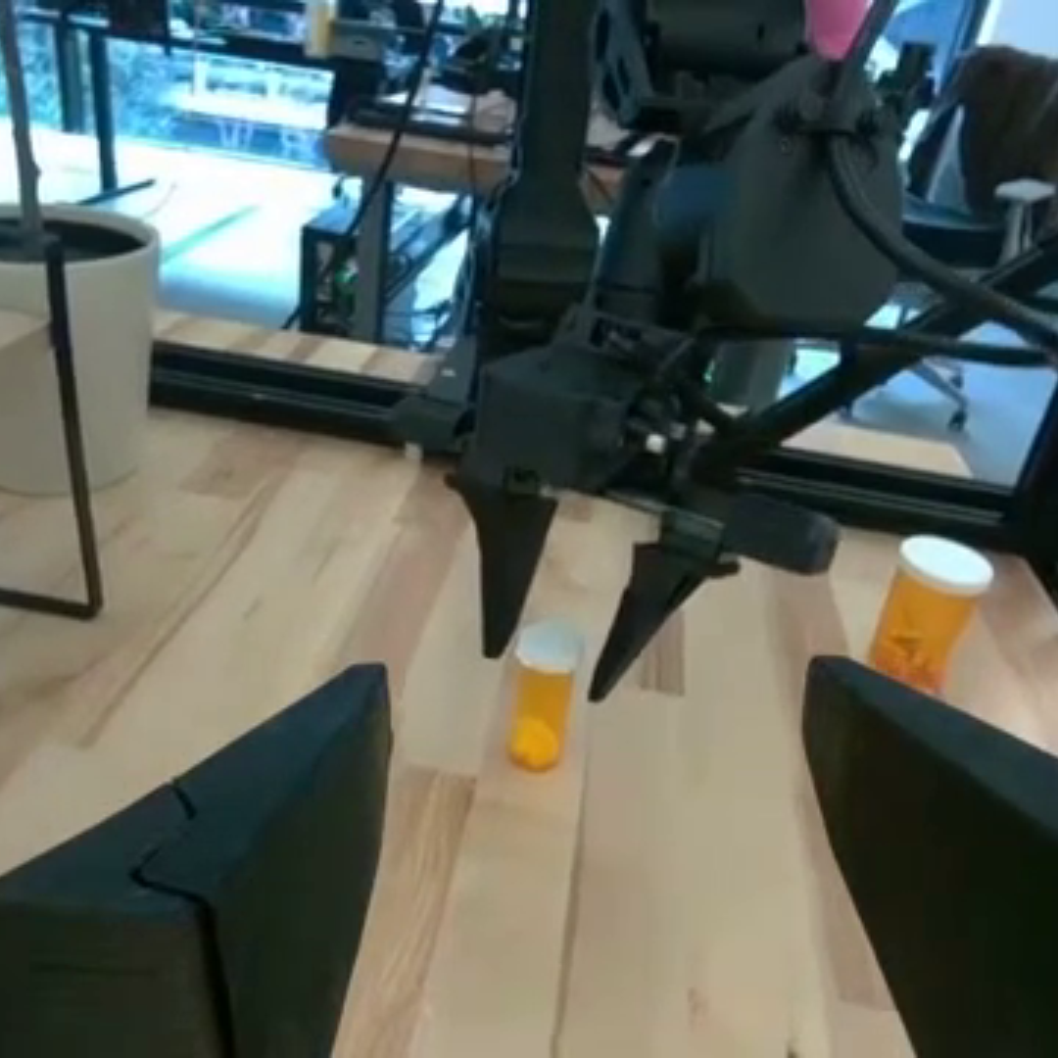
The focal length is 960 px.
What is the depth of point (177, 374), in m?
0.688
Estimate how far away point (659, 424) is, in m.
0.334
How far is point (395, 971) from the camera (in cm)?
31.5
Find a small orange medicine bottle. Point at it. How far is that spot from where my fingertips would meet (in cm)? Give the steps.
Where the fingertips would meet: at (597, 704), depth ≈ 11.0 cm
Small orange medicine bottle: at (545, 700), depth ≈ 38.7 cm
Forward = object depth − fingertip depth = 38.7 − 11.0 = 27.7 cm
Right of the fingertips ≈ 0.5 cm
Down from the fingertips ≈ 4.7 cm
Total distance = √(forward² + right² + down²) = √(27.7² + 0.5² + 4.7²) = 28.1 cm
